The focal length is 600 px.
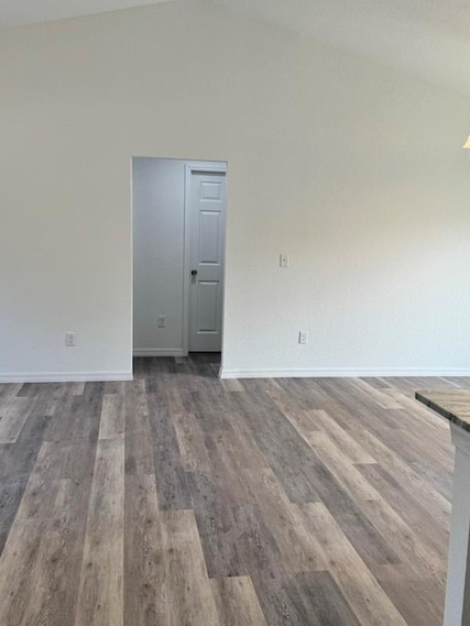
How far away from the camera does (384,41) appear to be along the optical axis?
494 cm

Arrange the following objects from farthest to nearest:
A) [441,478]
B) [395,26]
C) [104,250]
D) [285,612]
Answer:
[104,250]
[395,26]
[441,478]
[285,612]

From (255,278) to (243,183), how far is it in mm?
895

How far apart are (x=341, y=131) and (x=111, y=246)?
239cm

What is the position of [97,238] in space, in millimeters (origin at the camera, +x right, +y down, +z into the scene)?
(-1222, -668, 5374)

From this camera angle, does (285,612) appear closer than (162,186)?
Yes

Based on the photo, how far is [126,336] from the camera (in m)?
5.53

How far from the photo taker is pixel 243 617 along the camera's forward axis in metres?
2.24

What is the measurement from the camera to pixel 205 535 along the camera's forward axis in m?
2.83

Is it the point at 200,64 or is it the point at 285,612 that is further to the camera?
the point at 200,64

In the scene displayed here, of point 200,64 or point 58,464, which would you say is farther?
point 200,64

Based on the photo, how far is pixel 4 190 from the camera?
17.2 ft

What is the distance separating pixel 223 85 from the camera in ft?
17.7

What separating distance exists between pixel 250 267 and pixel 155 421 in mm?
1854

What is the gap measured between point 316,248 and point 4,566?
396 centimetres

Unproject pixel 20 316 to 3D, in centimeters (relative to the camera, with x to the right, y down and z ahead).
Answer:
(-190, 3, 537)

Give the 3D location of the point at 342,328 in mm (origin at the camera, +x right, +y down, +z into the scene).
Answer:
(1060, 150, 5822)

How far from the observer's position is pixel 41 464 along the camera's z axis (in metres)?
3.62

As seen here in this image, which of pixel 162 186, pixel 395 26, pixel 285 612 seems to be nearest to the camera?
pixel 285 612

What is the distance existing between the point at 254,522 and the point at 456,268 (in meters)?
3.89

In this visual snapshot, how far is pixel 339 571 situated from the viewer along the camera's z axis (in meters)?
2.55

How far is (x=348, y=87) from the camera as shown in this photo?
5.53 meters

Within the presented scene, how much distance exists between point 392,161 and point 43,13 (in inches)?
130
